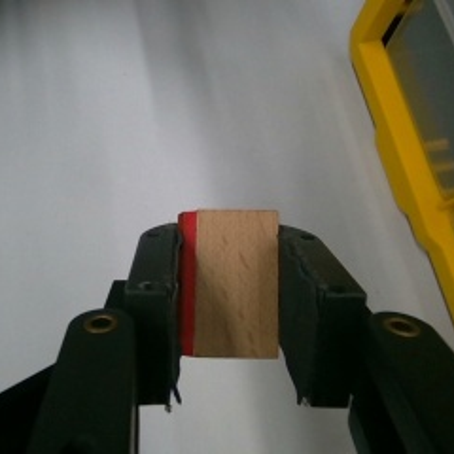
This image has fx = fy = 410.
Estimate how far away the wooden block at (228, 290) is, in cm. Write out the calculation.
Real size ~ 2.8 cm
Edge pixels: (228, 210), (228, 356)
Size in pixels = 356 - 210 = 146 px
Distance = focal length * real size / size in pixels = 410 * 2.8 / 146 = 7.9 cm
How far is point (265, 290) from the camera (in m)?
0.080
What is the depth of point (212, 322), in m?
0.080
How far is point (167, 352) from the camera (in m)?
0.069
